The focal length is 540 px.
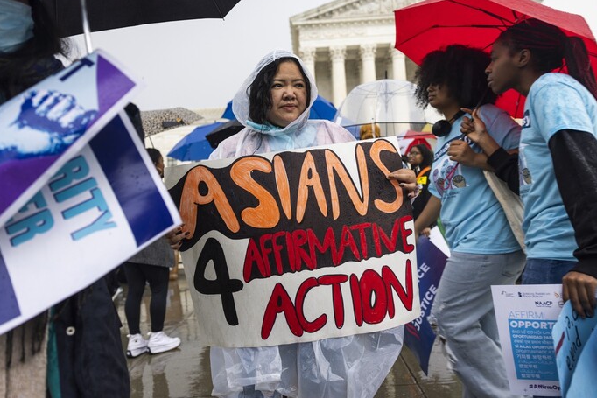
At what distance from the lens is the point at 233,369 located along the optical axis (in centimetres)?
204

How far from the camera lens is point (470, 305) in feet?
7.72

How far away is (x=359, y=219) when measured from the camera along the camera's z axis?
202 cm

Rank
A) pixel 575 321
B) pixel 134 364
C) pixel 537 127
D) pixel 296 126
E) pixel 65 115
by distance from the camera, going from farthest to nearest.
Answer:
pixel 134 364 > pixel 296 126 > pixel 537 127 > pixel 575 321 > pixel 65 115

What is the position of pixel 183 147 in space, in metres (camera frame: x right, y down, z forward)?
(-1.97, -0.88, 9.33)

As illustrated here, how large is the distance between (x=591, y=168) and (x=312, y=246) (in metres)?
0.94

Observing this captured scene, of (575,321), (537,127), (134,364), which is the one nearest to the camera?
(575,321)

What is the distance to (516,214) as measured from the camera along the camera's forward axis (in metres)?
2.27

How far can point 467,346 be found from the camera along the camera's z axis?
235cm

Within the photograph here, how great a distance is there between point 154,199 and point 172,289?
6.86 meters

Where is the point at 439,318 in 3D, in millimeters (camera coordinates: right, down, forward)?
(632, 536, 2433)

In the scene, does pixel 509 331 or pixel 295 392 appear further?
pixel 295 392

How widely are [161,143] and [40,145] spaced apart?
32491 millimetres

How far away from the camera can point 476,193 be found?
94.5 inches

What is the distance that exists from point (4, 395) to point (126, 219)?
438mm

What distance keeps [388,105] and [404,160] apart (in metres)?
0.80

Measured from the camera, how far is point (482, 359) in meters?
2.32

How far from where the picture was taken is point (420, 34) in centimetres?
287

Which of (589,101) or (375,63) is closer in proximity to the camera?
(589,101)

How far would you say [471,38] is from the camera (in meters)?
2.65

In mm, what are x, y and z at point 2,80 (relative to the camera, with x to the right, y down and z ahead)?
(-646, -258, 1193)

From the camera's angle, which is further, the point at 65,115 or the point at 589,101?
the point at 589,101

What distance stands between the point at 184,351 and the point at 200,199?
2.66 metres
